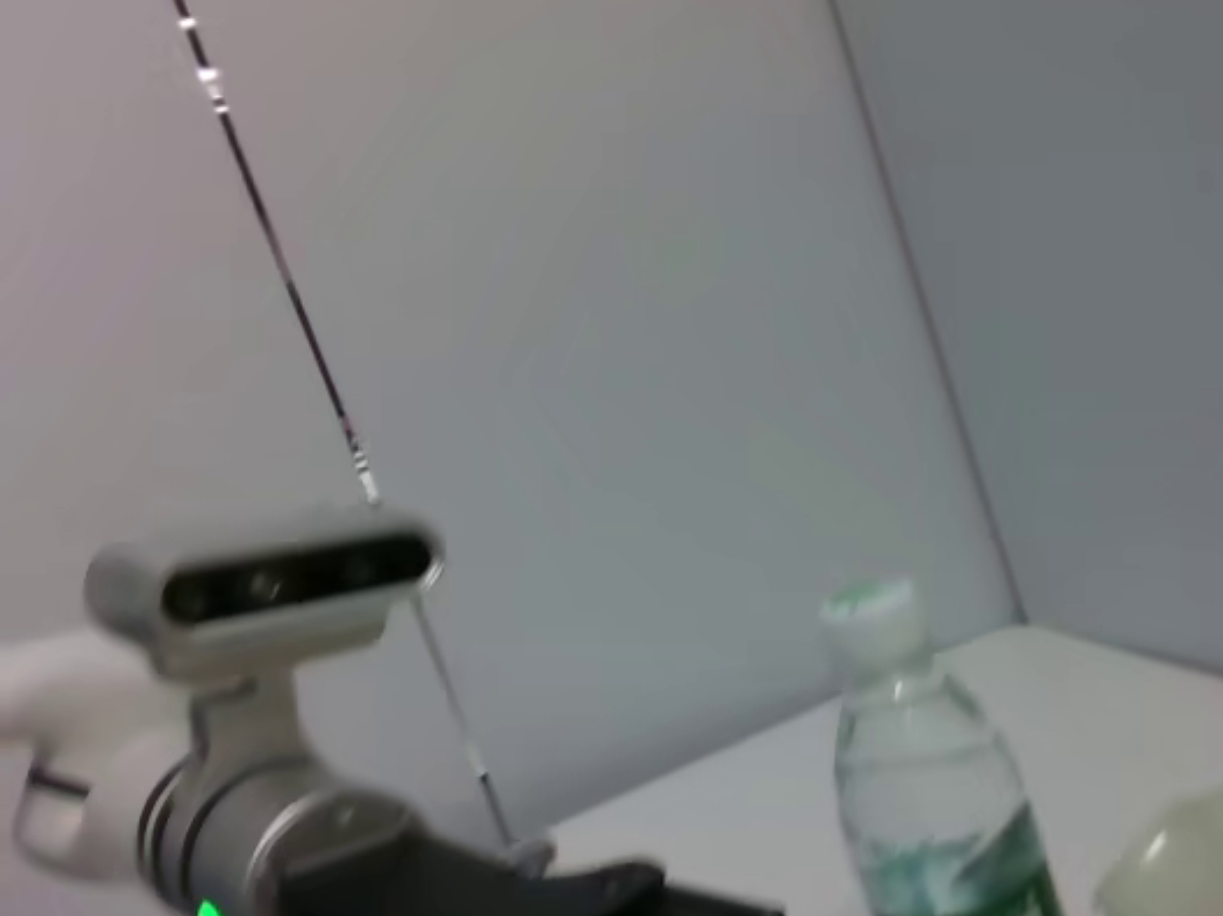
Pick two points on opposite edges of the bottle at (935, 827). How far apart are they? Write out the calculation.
True size ≈ 5.7 cm
Endpoints: (852, 856), (1028, 795)
Size in the image = √((1028 − 852)² + (856 − 795)²) = 186 px
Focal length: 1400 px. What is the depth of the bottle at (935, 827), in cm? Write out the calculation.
Depth = focal length × true size / size in the image = 1400 × 5.7 / 186 = 42.9 cm
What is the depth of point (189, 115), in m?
0.735
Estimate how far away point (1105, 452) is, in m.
0.756
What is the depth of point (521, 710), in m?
0.823
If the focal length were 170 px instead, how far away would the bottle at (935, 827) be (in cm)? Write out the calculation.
Depth = focal length × true size / size in the image = 170 × 5.7 / 186 = 5.2 cm
